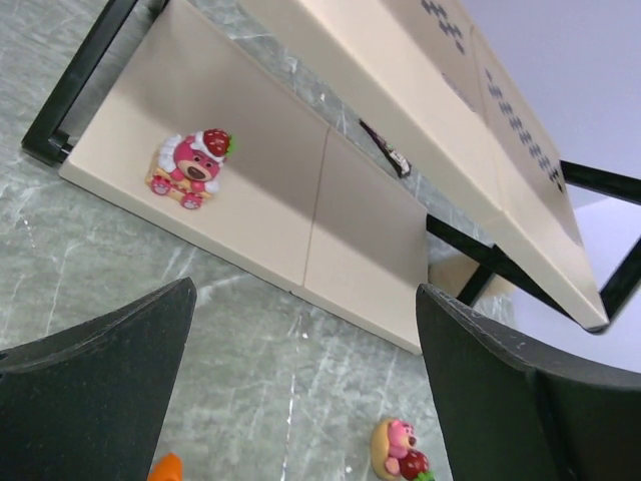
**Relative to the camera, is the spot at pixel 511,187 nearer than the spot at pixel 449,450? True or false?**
False

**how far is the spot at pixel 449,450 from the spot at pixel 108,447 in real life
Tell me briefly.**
I'd say 0.089m.

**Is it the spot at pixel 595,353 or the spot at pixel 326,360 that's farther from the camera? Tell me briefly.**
My answer is the spot at pixel 595,353.

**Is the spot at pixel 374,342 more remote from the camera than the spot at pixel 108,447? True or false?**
True

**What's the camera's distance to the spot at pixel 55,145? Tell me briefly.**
Maybe 0.278m.

